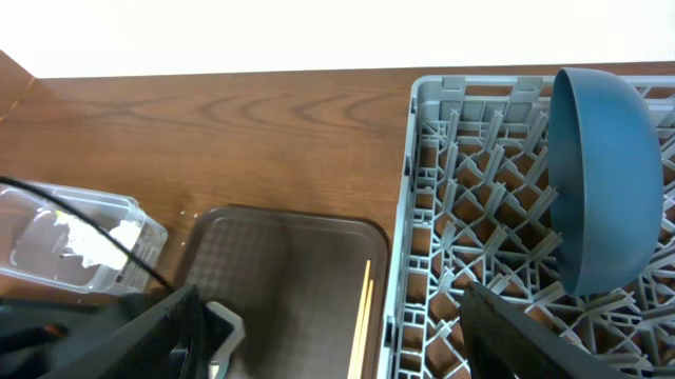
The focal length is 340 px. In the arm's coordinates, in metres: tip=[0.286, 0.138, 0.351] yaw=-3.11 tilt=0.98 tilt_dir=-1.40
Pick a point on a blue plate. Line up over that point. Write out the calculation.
Blue plate: at (605, 172)
Where the gripper would land: (392, 366)
Gap right in the picture ≈ 0.153 m
Gap up in the picture ≈ 0.103 m
Picture right, in the arm's axes = (cos(yaw), sin(yaw)) = (cos(-3.11), sin(-3.11)) = (-1.000, -0.032)
Picture up, in the arm's axes = (-sin(yaw), cos(yaw)) = (0.032, -1.000)
Move = gap right · picture right + gap up · picture up = 0.153 · (-1.000, -0.032) + 0.103 · (0.032, -1.000) = (-0.150, -0.108) m
New position = tip + move = (0.286, 0.138) + (-0.150, -0.108) = (0.136, 0.030) m
Distance to move = √((-0.150)² + (-0.108)²) = 0.185 m
Lined up before the move (within 0.02 m)? 0.185 ≥ 0.02, so no
